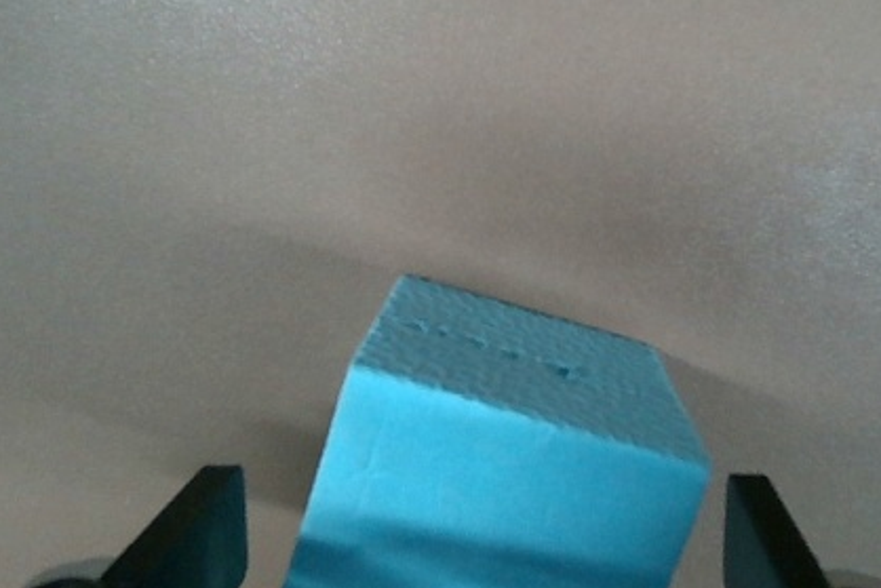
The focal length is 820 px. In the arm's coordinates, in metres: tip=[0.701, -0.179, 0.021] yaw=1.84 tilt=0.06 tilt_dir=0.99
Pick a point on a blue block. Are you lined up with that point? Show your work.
Blue block: at (515, 473)
Spot straight below the gripper: (486, 515)
Offset right in the image ≈ 0.005 m
Offset up in the image ≈ 0.027 m
Image right, in the arm's axes = (cos(yaw), sin(yaw)) = (cos(1.84), sin(1.84)) = (-0.266, 0.964)
Image up, in the arm's axes = (-sin(yaw), cos(yaw)) = (-0.964, -0.266)
Move = offset right · image right + offset up · image up = 0.005 · (-0.266, 0.964) + 0.027 · (-0.964, -0.266) = (-0.027, -0.002) m
Goal = tip + move = (0.701, -0.179) + (-0.027, -0.002) = (0.674, -0.181) m
Distance to move = √((-0.027)² + (-0.002)²) = 0.027 m
Lined up (within 0.02 m)? 0.027 ≥ 0.02, so no
